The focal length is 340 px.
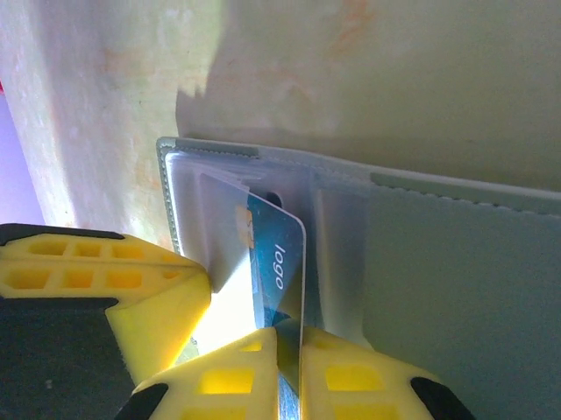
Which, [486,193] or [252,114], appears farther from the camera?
[252,114]

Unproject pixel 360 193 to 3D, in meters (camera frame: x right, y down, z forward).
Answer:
(0.017, -0.004, 0.076)

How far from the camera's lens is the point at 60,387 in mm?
89

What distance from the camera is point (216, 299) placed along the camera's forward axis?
133mm

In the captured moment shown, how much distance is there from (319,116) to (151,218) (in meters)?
0.133

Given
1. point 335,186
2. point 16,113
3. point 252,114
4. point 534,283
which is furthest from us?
point 16,113

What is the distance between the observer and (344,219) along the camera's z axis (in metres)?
0.080

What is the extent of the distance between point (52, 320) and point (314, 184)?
0.238 feet

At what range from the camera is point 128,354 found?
9.5 centimetres

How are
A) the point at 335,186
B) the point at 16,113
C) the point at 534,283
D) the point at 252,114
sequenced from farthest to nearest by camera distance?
the point at 16,113 → the point at 252,114 → the point at 335,186 → the point at 534,283

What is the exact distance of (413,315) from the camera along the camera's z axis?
0.078 m

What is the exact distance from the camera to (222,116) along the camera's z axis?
11.4 cm

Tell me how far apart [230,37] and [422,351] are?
0.327ft

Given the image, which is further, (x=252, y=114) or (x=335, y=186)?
(x=252, y=114)

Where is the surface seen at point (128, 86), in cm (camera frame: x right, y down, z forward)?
(-7.4, -5.9, 16.2)

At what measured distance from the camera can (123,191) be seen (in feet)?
0.684

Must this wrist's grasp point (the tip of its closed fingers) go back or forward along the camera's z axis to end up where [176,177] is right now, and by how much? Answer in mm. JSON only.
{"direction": "forward", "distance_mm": 29}

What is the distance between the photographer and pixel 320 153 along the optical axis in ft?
0.289

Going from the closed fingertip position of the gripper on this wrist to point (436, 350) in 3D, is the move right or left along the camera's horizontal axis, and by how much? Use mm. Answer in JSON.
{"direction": "right", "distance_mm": 33}

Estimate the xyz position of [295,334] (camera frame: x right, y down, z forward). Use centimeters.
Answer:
(0.3, 3.1, 8.4)

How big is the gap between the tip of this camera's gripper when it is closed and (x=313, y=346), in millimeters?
17

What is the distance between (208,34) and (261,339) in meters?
0.093

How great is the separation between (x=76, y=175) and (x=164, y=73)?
0.641 feet

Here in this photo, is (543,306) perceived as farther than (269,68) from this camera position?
No

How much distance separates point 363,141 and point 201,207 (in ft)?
0.207

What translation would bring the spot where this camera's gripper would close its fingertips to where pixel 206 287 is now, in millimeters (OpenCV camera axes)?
(-29, -9, 29)

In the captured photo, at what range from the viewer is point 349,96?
0.254 ft
